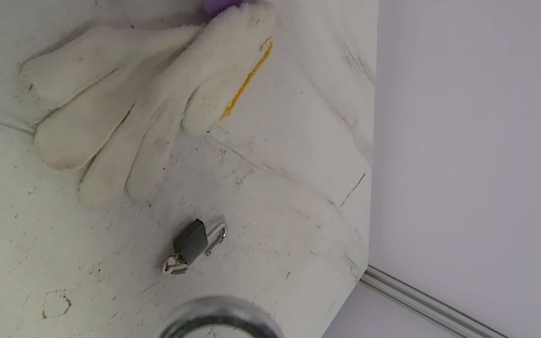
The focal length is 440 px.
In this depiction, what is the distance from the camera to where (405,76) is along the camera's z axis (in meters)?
0.590

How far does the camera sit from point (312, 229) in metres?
0.596

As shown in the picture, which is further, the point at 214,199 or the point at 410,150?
the point at 410,150

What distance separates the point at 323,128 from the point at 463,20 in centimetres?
18.0

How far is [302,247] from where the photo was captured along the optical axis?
587 millimetres

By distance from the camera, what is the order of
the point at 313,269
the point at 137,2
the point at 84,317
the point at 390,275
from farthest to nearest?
1. the point at 390,275
2. the point at 313,269
3. the point at 84,317
4. the point at 137,2

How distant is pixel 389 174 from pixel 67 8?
1.901 ft

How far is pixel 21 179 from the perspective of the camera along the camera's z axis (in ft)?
0.758

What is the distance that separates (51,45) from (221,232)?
23.6 centimetres

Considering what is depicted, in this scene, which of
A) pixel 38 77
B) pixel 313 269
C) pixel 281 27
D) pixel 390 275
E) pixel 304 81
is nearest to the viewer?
pixel 38 77

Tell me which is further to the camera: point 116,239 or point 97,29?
point 116,239

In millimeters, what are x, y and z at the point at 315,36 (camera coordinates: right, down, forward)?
(40, -117, 436)

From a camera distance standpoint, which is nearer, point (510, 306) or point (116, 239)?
point (116, 239)

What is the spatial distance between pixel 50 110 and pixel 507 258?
673 mm

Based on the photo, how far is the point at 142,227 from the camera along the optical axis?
322mm

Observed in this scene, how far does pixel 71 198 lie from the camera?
26.1 centimetres

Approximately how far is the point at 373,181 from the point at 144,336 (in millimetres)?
482

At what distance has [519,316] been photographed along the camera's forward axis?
763 millimetres

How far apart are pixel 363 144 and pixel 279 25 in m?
0.298

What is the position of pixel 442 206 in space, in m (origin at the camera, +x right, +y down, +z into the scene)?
(0.255, 0.054, 0.698)

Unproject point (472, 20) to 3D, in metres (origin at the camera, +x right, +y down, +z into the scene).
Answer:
(0.210, -0.145, 0.501)

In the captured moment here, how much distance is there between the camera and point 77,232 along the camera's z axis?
273 mm

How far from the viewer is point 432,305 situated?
867mm
